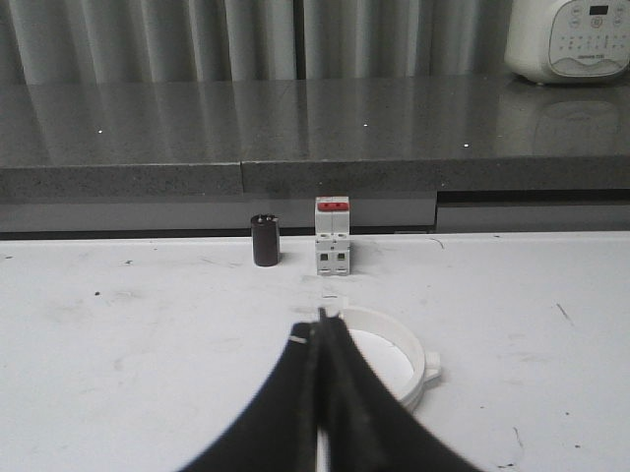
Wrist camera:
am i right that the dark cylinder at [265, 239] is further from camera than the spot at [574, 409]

Yes

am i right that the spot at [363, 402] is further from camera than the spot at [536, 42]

No

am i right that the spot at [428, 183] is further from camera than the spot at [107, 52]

No

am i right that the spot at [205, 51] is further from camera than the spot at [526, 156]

Yes

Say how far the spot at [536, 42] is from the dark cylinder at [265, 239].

63.1 cm

